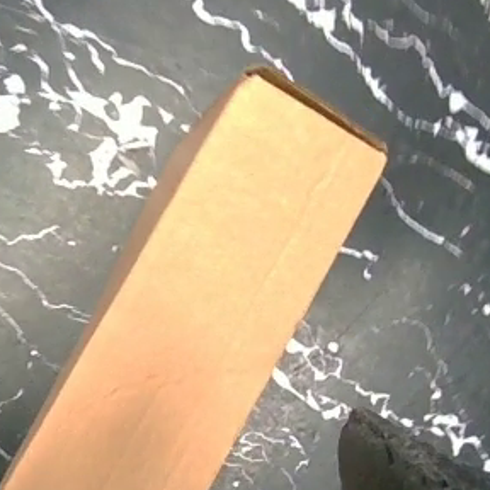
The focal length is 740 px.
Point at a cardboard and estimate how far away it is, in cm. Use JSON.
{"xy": [274, 167], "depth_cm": 22.1}
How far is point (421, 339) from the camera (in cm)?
32.2
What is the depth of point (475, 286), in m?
0.325
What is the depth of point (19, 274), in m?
0.304
